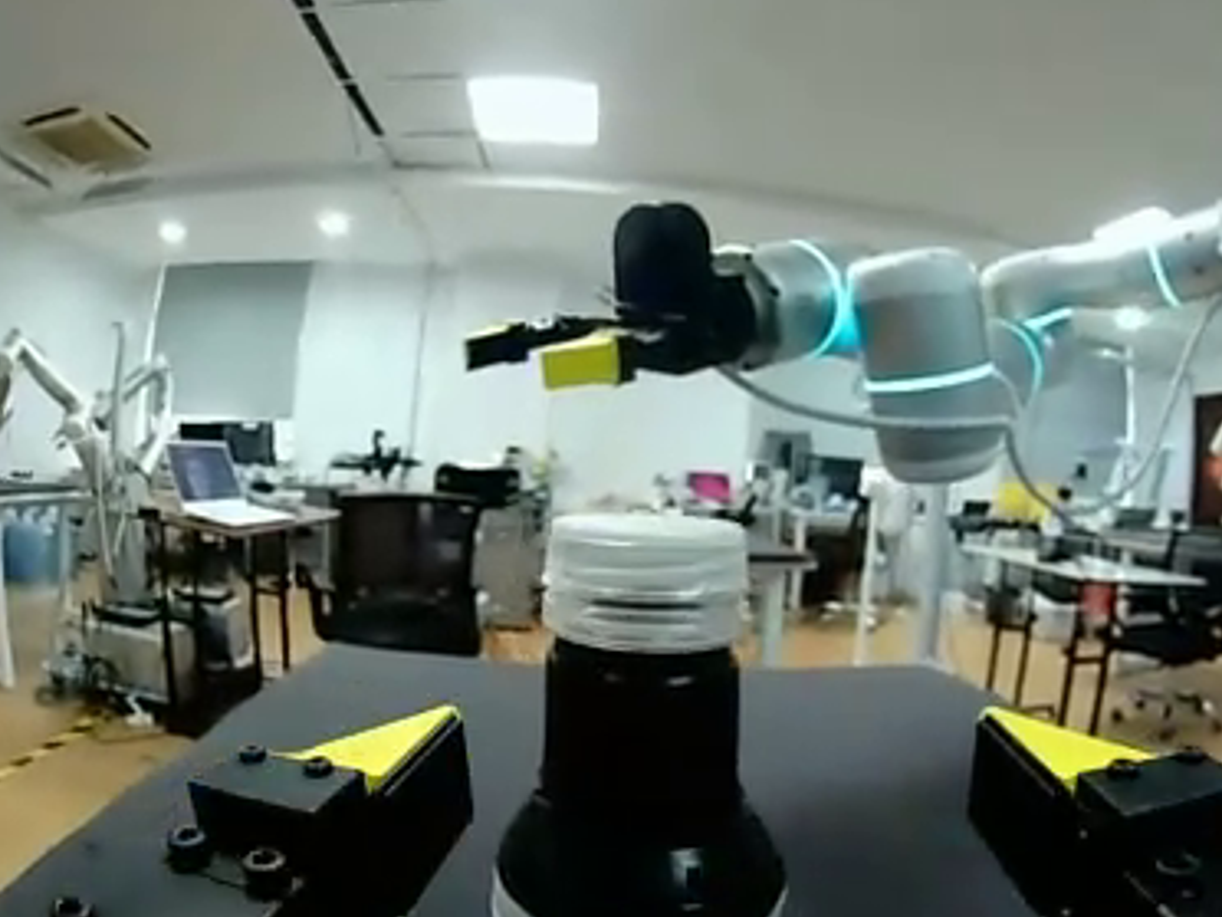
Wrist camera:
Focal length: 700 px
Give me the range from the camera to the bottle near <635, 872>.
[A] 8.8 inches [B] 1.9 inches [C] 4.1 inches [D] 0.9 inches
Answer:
C
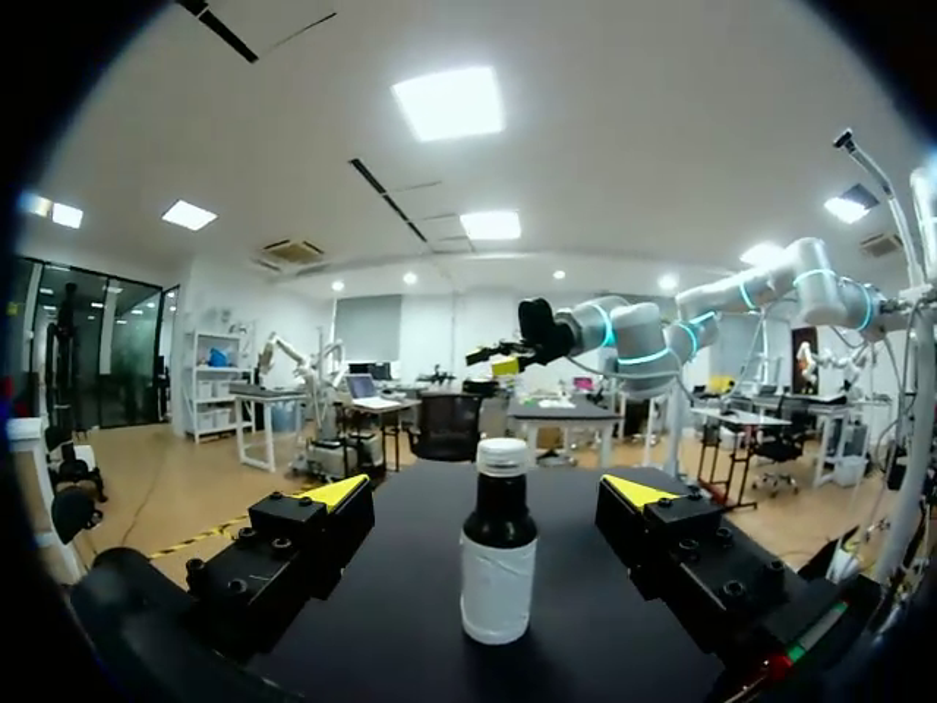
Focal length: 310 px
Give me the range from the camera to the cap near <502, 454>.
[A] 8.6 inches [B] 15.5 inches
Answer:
A
